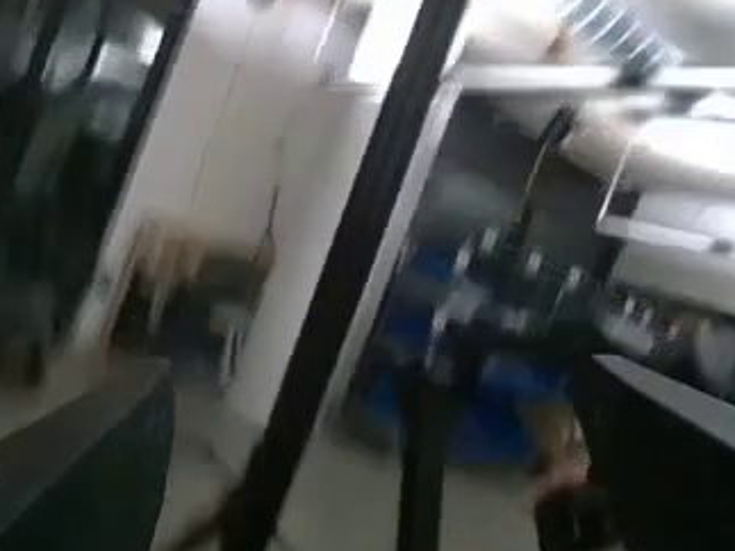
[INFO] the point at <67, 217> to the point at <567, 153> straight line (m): 3.34
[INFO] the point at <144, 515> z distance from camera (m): 0.09
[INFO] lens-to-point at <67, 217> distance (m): 4.35
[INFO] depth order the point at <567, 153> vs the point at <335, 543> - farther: point at <567, 153>
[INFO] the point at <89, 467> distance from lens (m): 0.07
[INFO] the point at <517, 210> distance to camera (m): 5.13
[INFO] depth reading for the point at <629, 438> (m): 0.10
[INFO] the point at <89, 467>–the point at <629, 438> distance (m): 0.07
